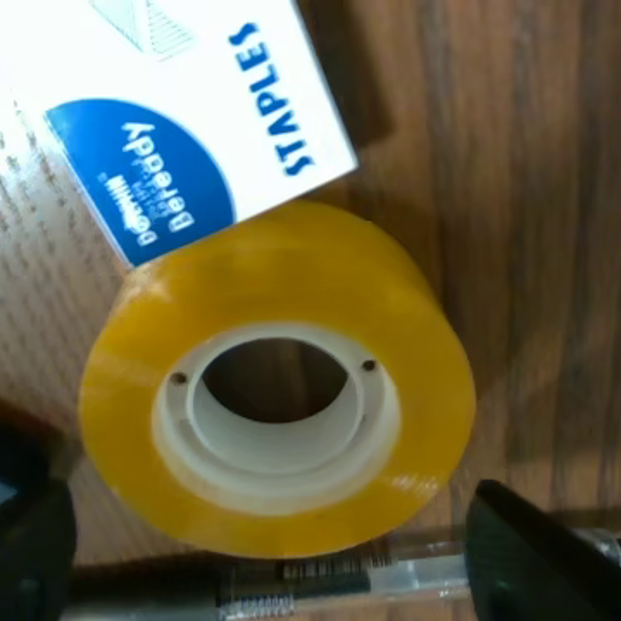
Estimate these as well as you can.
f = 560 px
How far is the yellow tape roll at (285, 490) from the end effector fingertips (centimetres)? The fingertips are 0.7 centimetres from the yellow tape roll at (285, 490).
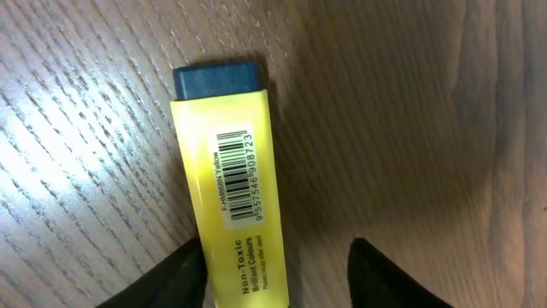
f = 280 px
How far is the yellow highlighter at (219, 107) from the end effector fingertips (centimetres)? The fingertips are 5.4 centimetres from the yellow highlighter at (219, 107).
